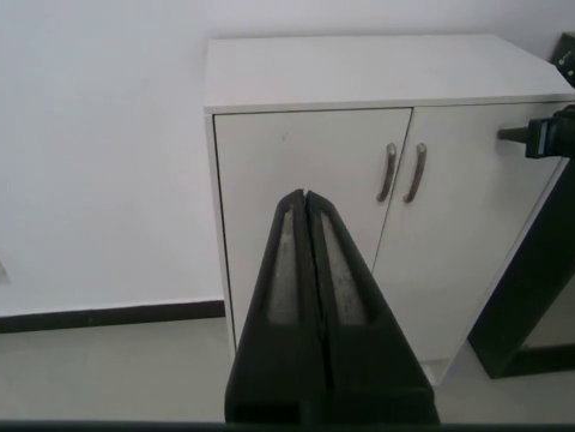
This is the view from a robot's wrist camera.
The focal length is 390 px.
Prompt: Which is at a greater distance from the camera, point (144, 337) or point (443, 124)? Answer in a sentence.
Response: That's point (144, 337).

Prompt: Estimate depth: point (162, 324). Roughly is fine. Tell me briefly.
Response: Roughly 43 in.

Prompt: So how far away from us is point (28, 273) in this picture? Roughly is fine. Tell me briefly.
Response: Estimated at 36 in.

Prompt: From the camera, how far is point (126, 340)? Roughly is fine. Tell me briefly.
Response: 41 in or so.

Prompt: Measure how far point (28, 273) and point (144, 337) are from each other. Roughly is fine. Tell me briefly.
Response: Around 13 in, point to point.

